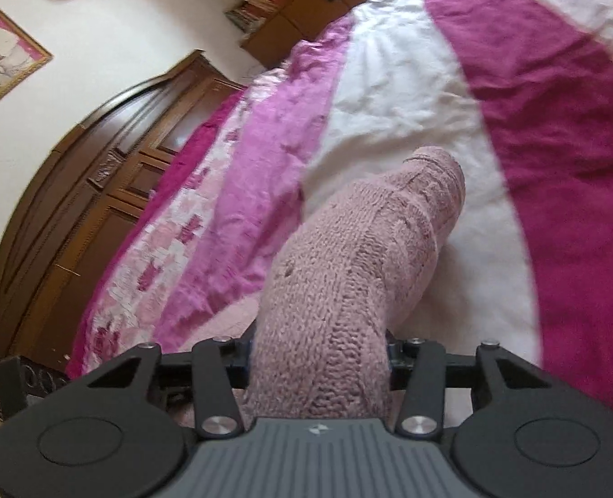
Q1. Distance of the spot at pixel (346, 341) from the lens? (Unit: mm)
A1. Approx. 91 millimeters.

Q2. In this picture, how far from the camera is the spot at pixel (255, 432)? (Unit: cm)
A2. Approx. 5.6 centimeters.

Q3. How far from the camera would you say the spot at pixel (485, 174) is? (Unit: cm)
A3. Approx. 28.3 centimeters.

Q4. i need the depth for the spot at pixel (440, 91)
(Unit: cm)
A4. Approx. 39.2 centimeters.

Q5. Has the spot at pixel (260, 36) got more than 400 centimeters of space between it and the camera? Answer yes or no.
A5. No.

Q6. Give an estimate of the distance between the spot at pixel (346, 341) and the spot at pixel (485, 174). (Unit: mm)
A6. Approx. 267 millimeters.

